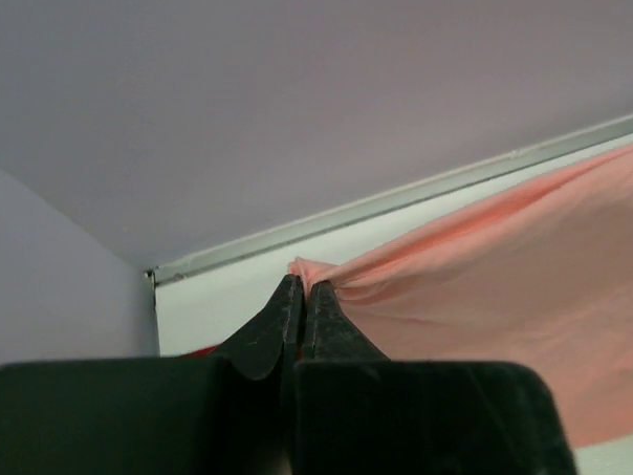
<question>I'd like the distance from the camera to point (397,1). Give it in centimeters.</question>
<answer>Roughly 37.7 cm.</answer>
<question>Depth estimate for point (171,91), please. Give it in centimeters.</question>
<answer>Its depth is about 39.4 cm.</answer>
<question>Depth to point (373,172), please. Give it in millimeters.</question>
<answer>I'd say 586 mm.</answer>
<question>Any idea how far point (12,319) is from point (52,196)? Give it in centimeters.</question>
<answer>~15.3 cm</answer>
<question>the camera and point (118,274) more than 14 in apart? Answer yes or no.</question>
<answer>yes</answer>
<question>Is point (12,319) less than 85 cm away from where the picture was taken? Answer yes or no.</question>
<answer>yes</answer>
